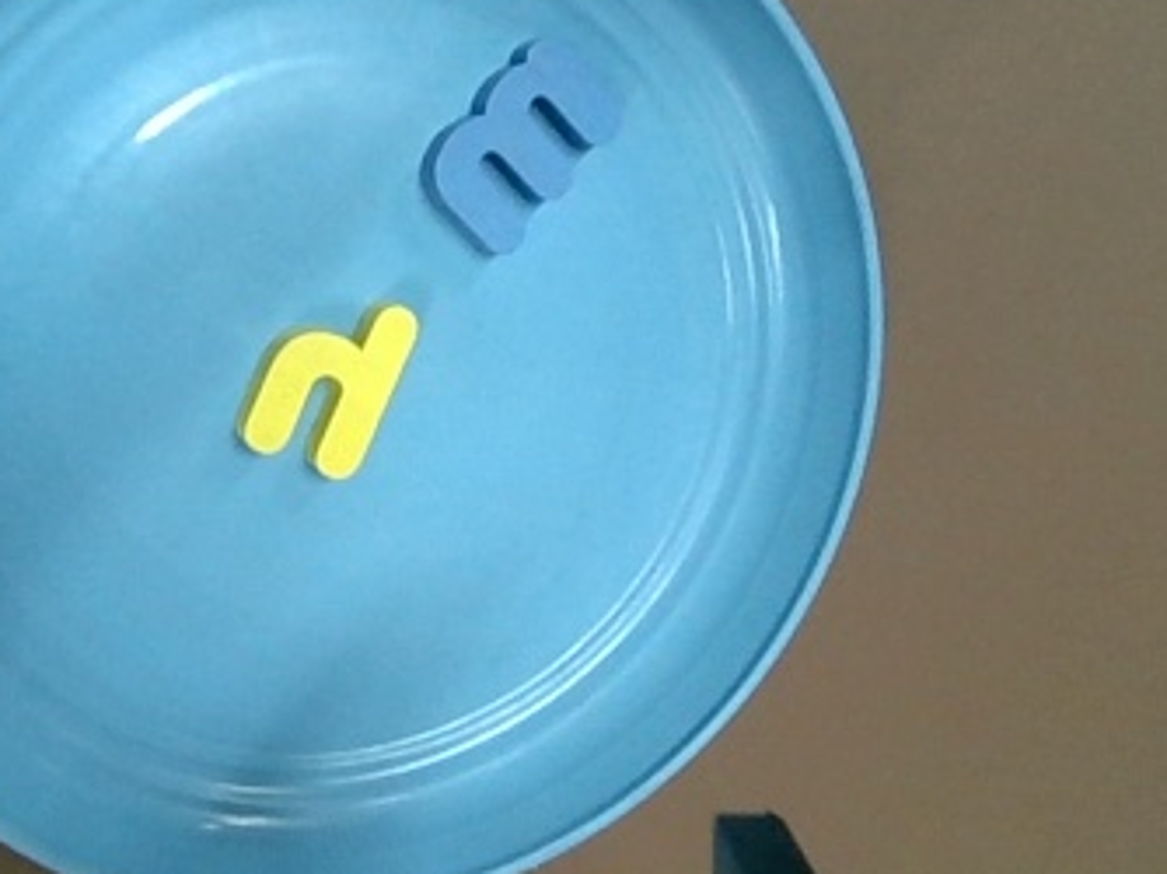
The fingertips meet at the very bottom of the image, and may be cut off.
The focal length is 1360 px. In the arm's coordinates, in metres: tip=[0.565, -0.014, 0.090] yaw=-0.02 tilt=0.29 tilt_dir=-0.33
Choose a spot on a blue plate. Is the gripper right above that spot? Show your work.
Blue plate: at (124, 550)
Where the gripper would land: (209, 575)
Error right in the picture ≈ -0.015 m
Error up in the picture ≈ 0.008 m
Picture right, in the arm's axes = (cos(yaw), sin(yaw)) = (cos(-0.02), sin(-0.02)) = (1.000, -0.020)
Picture up, in the arm's axes = (-sin(yaw), cos(yaw)) = (0.020, 1.000)
Move = error right × picture right + error up × picture up = -0.015 × (1.000, -0.020) + 0.008 × (0.020, 1.000) = (-0.015, 0.008) m
Goal = tip + move = (0.565, -0.014) + (-0.015, 0.008) = (0.550, -0.006) m
Length of the move = √((-0.015)² + 0.008²) = 0.017 m
Lined up (within 0.02 m)? 0.017 < 0.02, so yes
